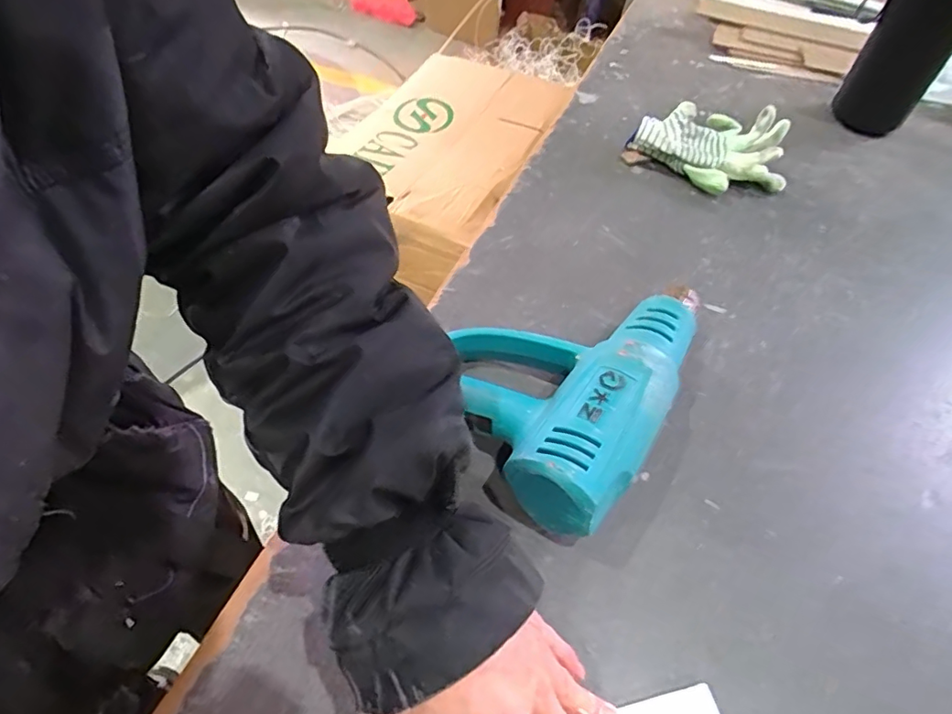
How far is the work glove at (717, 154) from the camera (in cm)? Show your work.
Opposite edges: (625, 146), (783, 151)
Actual span ≈ 19.8 cm
Apparent span = √((783 − 625)² + (151 − 146)²) = 158 px
Focal length ≈ 550 px
Distance from the camera = focal length × actual span ÷ apparent span = 550 × 19.8 ÷ 158 = 68.9 cm
